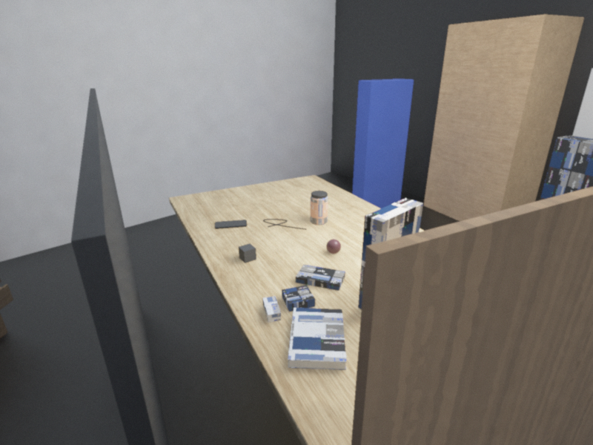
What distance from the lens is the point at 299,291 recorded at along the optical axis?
1.12 m

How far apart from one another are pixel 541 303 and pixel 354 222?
43.72 inches

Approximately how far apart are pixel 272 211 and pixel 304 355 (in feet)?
3.27

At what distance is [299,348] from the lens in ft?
2.96

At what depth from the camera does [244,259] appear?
1.33 m

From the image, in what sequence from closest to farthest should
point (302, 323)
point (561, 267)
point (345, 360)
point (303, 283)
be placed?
point (561, 267) → point (345, 360) → point (302, 323) → point (303, 283)

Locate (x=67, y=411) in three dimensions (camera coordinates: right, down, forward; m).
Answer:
(-0.956, 0.786, 1.536)

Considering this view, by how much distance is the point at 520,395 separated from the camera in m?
0.67

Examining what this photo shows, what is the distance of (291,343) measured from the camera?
0.92 meters

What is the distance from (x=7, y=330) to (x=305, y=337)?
1.94 metres

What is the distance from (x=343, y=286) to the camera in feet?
3.92

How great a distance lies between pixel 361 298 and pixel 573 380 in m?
0.50

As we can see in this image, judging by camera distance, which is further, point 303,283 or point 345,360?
point 303,283

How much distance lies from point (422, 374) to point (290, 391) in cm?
41.3

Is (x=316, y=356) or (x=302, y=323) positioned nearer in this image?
(x=316, y=356)

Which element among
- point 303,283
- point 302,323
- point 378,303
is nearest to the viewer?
point 378,303

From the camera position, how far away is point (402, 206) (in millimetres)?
1029

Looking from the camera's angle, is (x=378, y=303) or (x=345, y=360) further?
(x=345, y=360)

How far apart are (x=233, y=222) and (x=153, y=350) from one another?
80.5cm

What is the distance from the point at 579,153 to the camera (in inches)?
85.41

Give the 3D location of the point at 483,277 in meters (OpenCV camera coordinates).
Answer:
(0.240, 0.071, 0.472)

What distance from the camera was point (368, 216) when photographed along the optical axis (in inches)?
37.91

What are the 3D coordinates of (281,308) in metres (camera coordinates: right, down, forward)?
(-0.045, 0.254, 1.092)
